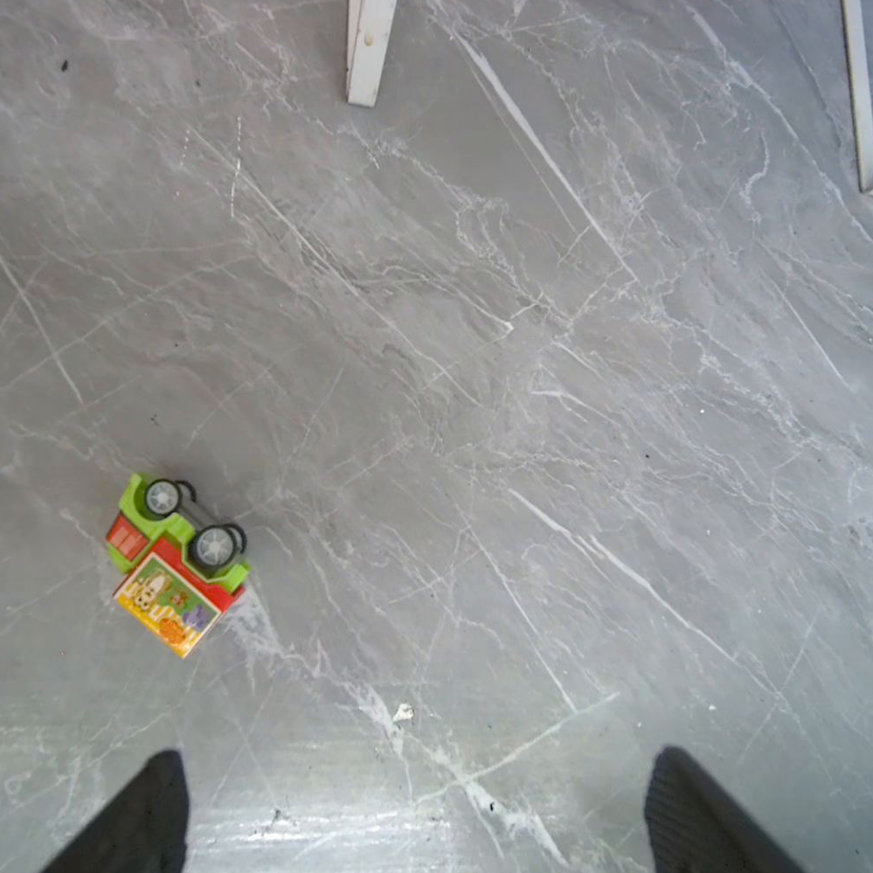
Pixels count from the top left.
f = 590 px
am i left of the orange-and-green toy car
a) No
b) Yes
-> a
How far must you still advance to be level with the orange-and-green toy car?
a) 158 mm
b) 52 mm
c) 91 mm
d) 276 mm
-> c
